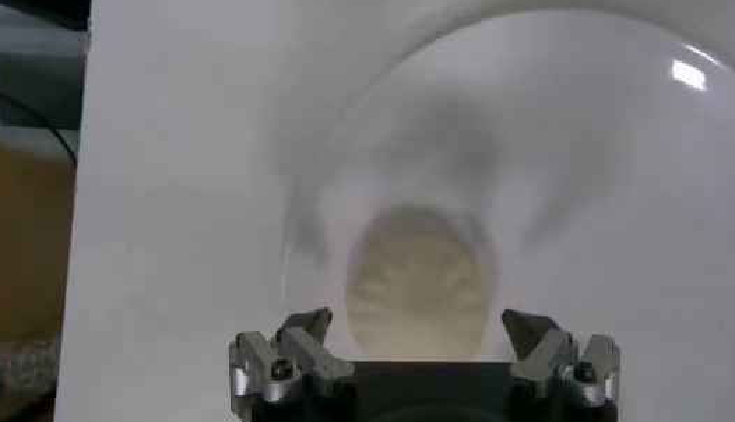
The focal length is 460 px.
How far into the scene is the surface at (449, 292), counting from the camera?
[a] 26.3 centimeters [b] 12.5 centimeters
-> [a] 26.3 centimeters
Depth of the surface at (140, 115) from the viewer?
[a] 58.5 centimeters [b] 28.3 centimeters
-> [b] 28.3 centimeters
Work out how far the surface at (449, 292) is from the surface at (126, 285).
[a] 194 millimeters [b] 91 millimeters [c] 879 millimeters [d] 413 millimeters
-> [a] 194 millimeters
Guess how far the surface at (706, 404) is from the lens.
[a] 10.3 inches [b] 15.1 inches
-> [a] 10.3 inches
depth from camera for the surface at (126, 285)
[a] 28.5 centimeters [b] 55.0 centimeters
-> [a] 28.5 centimeters
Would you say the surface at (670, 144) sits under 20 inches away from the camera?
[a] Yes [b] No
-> [a] Yes
